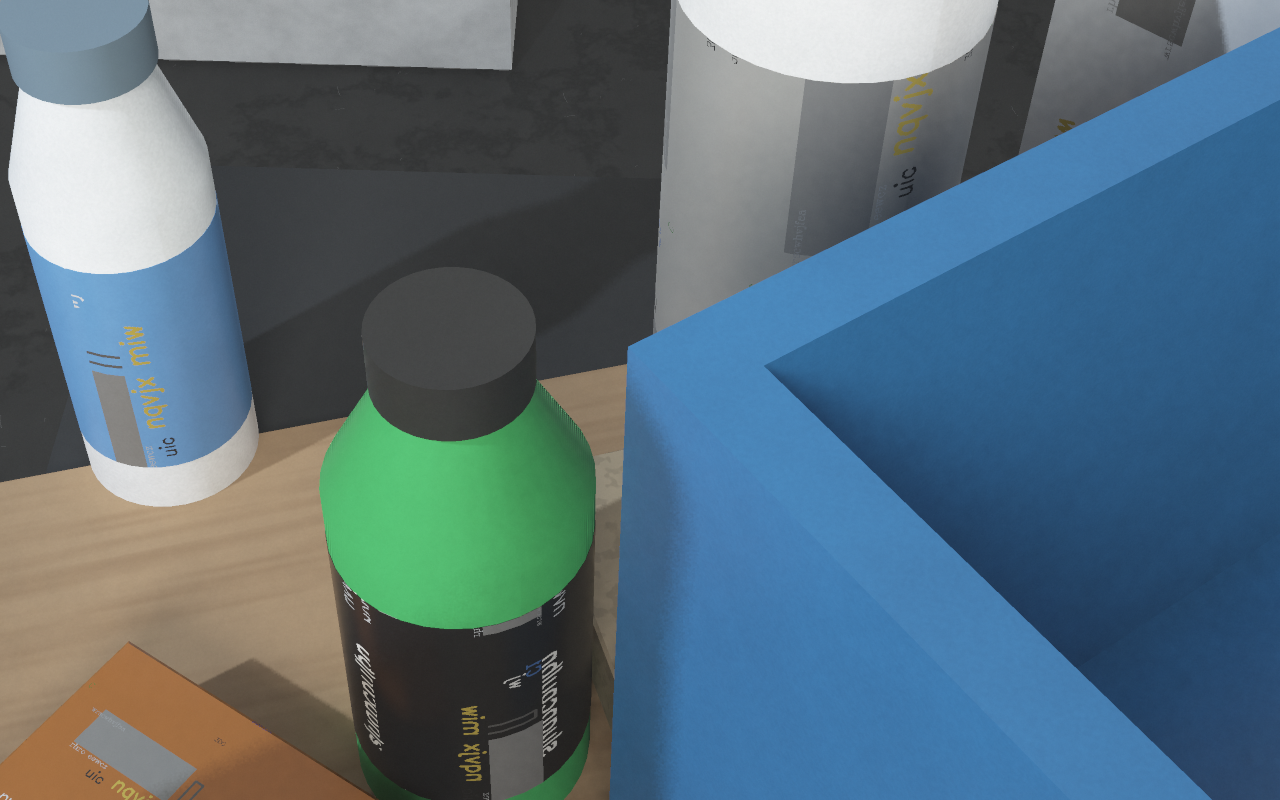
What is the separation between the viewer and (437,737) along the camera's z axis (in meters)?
0.36

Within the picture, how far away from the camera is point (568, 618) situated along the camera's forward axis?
0.35m

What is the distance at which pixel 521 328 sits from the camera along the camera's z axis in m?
0.31

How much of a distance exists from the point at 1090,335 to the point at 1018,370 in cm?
1.8

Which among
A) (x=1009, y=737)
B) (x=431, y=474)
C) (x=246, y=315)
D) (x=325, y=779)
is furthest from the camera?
(x=246, y=315)

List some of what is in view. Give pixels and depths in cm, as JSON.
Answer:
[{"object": "bottle", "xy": [127, 251], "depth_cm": 39.0}]

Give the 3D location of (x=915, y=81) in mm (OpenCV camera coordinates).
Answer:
(56, -64, 368)

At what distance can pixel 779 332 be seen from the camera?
260mm

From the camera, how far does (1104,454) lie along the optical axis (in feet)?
1.16

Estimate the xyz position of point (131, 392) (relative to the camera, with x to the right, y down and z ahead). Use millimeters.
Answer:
(-118, -2, 421)

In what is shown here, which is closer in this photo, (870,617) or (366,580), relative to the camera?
(870,617)

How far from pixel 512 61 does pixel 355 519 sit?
1426 mm

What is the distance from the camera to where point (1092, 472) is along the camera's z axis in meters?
0.35

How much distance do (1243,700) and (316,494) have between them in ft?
0.75

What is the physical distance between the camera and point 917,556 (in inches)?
9.19

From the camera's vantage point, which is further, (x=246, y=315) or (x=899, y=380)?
(x=246, y=315)

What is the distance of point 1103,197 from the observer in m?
0.28

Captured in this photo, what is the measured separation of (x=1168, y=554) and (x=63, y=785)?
0.24 meters
